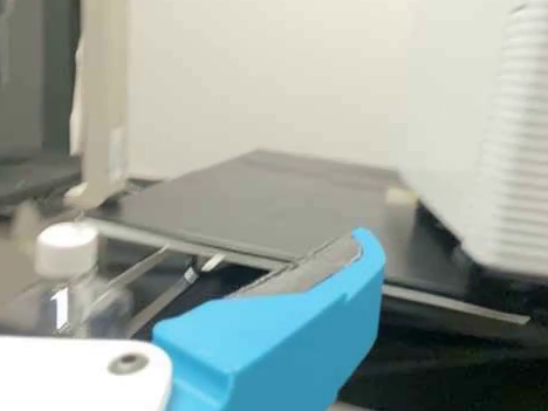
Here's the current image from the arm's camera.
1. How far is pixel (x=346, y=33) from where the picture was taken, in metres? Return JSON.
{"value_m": 1.005}
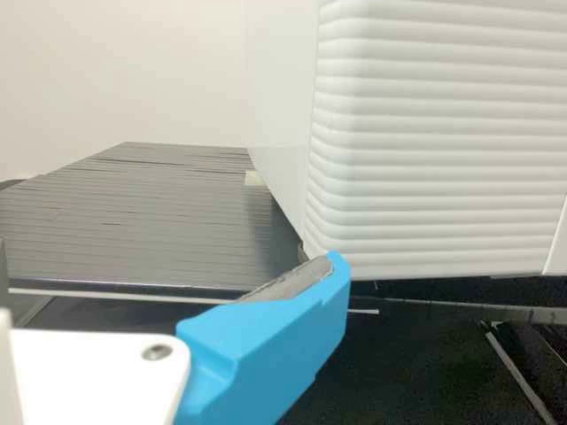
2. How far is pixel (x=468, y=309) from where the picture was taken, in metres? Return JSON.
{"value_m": 0.273}
